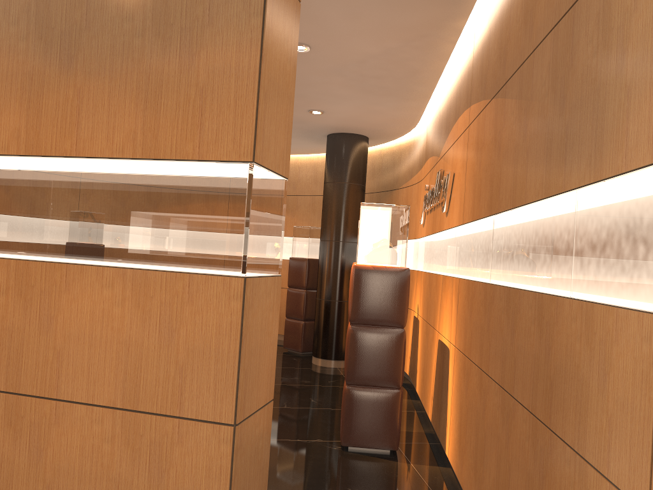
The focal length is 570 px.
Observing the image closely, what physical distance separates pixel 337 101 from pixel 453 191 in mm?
2232

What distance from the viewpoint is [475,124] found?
4.03m

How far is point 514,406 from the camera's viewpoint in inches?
104

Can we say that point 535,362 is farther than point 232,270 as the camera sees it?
Yes

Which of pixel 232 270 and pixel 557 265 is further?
pixel 557 265

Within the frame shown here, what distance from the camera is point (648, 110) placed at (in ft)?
5.20

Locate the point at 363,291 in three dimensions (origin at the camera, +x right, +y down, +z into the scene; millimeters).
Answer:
(299, 376, 4537)

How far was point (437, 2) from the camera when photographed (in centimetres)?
383

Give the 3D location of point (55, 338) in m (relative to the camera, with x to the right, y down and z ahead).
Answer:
(-1.02, 0.35, 2.14)

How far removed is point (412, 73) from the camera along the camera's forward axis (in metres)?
5.29

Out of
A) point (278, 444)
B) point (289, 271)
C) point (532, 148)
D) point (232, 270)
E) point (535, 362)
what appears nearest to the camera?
point (232, 270)

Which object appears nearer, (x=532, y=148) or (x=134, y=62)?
(x=134, y=62)

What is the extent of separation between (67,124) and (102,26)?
1.29 ft

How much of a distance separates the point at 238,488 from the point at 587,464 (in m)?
1.18

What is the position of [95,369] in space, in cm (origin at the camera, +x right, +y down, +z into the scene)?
(-85, 46, 209)

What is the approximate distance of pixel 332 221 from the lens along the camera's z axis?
800 cm

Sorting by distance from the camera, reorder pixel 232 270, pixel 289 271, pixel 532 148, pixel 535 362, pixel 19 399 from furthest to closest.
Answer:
1. pixel 289 271
2. pixel 532 148
3. pixel 535 362
4. pixel 19 399
5. pixel 232 270

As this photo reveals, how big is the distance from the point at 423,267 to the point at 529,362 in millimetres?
4090

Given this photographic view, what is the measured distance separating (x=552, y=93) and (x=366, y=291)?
2443 mm

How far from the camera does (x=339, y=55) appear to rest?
16.3 feet

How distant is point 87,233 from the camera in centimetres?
213

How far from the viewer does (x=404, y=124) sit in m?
7.30

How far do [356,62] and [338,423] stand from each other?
3319mm
